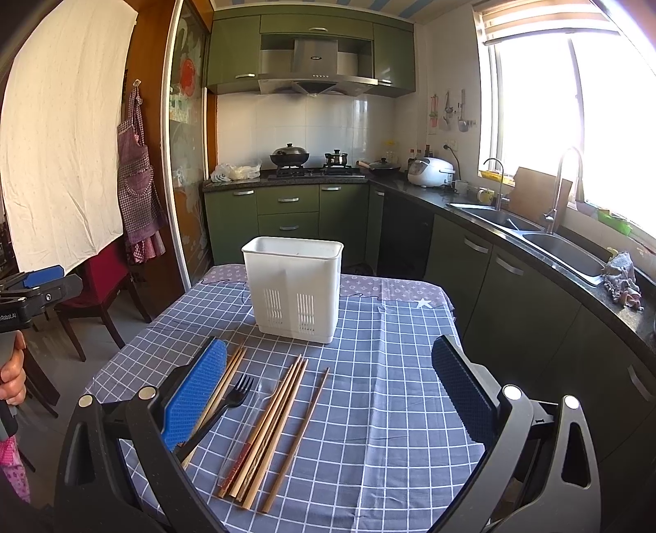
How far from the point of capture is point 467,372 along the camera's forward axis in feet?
0.257

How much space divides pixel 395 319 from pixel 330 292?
0.177 meters

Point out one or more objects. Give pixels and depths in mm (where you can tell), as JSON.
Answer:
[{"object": "white slotted utensil holder", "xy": [295, 289], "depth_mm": 363}, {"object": "clear plastic spoon", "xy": [250, 422]}, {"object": "black plastic fork", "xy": [230, 403], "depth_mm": 288}]

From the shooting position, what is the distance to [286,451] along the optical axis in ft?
0.771

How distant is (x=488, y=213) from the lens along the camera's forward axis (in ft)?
3.532

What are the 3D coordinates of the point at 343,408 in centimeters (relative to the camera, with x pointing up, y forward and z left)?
(-18.0, 29.4, -2.3)

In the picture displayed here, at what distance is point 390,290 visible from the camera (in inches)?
21.80

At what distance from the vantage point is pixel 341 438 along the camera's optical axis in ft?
0.833

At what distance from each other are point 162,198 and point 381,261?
1512 millimetres

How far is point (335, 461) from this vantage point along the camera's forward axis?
0.738 ft

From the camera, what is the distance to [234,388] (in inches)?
12.34

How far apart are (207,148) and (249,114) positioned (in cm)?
51.8

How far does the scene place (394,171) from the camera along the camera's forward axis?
197.5cm

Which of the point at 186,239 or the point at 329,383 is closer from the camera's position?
the point at 329,383

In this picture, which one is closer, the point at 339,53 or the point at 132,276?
the point at 132,276

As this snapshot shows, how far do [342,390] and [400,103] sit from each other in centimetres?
253.4

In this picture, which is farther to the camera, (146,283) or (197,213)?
(197,213)

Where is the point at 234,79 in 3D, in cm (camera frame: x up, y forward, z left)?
(147.5, 143.7, 70.6)
